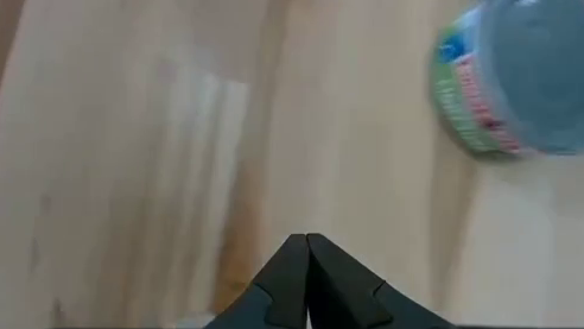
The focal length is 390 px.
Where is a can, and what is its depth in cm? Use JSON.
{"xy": [526, 75], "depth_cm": 15.6}
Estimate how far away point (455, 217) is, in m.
0.179
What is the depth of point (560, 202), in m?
0.200
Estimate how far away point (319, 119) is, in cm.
16.3
